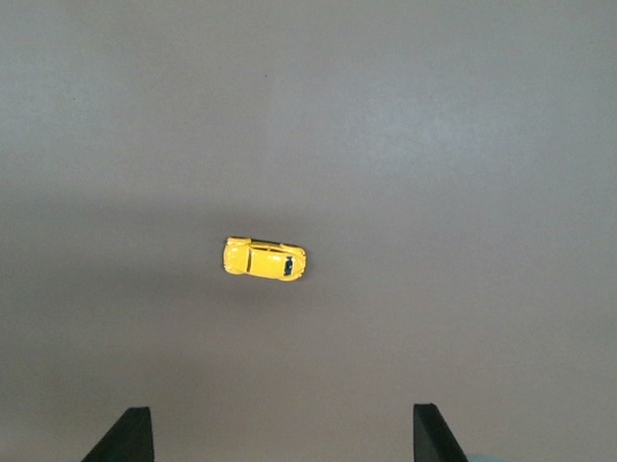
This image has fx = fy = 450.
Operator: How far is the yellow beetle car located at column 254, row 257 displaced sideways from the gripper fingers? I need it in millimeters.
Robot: 59mm left
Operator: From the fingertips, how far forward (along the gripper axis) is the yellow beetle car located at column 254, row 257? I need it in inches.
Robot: about 15.2in
